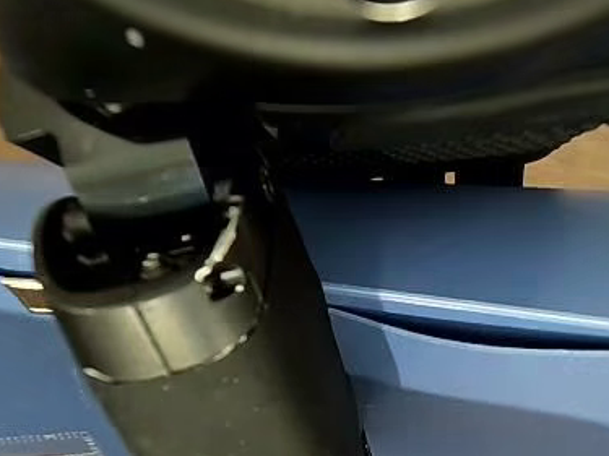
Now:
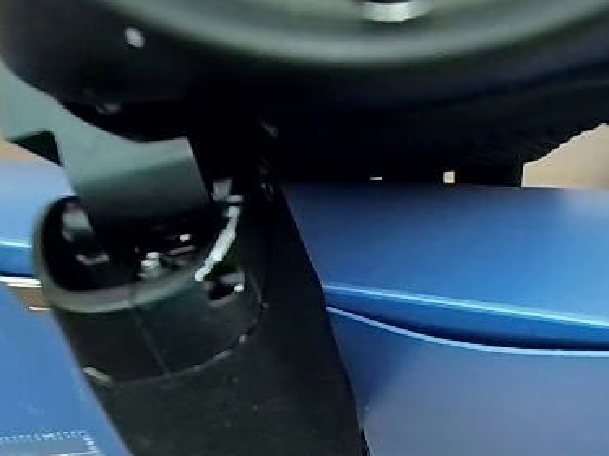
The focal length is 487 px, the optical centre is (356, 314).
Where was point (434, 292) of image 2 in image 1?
moved
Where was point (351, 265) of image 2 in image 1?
moved
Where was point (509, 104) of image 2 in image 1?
on the gripper
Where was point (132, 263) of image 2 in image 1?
on the gripper
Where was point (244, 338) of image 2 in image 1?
on the gripper
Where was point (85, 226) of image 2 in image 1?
on the gripper
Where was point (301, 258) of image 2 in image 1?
on the gripper
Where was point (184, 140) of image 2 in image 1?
on the gripper
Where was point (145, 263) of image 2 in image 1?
on the gripper
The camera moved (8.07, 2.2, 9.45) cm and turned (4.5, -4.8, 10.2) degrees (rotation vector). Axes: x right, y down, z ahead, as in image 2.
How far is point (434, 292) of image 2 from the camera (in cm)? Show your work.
In image 1: it moved, so can't triangulate
Depth ~ 7.2 cm
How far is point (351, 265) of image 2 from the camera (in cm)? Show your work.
In image 1: it moved, so can't triangulate
Depth ~ 7.4 cm
